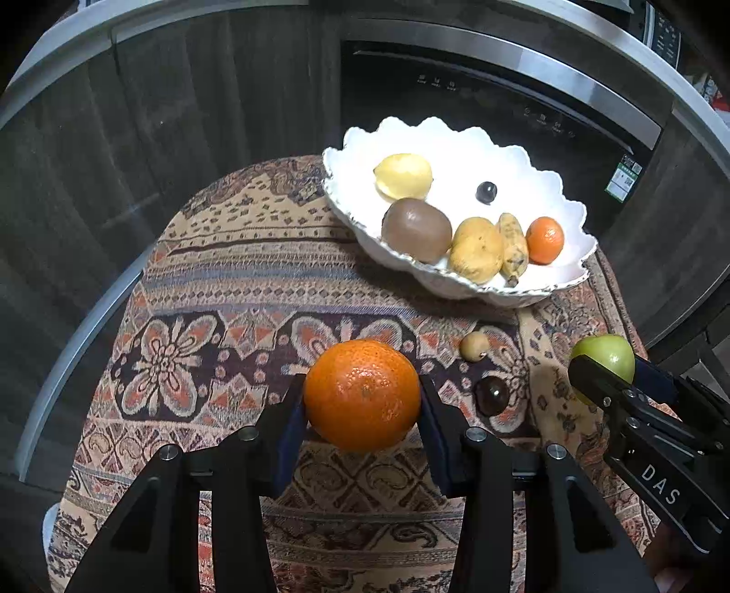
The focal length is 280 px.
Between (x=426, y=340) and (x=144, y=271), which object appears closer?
(x=426, y=340)

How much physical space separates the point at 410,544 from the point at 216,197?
41.0 centimetres

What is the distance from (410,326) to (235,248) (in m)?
0.19

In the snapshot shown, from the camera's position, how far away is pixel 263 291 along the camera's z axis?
0.762ft

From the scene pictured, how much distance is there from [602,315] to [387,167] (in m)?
0.29

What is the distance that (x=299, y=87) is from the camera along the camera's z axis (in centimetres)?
41.3

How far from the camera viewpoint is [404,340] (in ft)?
0.70

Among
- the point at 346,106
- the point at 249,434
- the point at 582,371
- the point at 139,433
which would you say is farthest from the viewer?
the point at 346,106

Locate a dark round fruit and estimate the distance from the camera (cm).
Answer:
[492,396], 17.1 cm

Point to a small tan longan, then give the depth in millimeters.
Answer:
(473, 347), 194 millimeters

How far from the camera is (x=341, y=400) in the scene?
0.298ft

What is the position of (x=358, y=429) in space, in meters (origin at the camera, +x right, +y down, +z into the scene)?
(-0.001, 0.040, 0.089)

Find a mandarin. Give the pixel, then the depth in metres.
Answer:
(362,395), 0.091 metres

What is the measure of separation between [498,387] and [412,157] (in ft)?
0.77

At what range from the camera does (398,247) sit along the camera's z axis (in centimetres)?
22.4

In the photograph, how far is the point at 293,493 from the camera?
14.8cm

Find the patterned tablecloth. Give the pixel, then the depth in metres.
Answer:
(219,292), 0.232 metres

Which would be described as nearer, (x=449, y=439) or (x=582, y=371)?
(x=449, y=439)

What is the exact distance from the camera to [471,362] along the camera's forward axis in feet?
0.67

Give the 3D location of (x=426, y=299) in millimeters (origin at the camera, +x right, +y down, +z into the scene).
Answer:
(56, -8, 235)

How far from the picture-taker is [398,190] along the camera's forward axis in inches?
10.68
